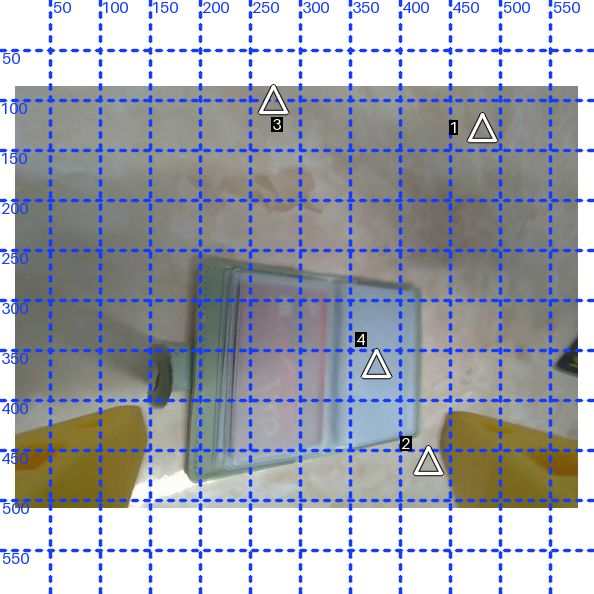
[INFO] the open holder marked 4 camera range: 21.6cm
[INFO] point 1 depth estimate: 31.3cm
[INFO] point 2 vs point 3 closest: point 3
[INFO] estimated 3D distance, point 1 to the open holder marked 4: 25.1cm
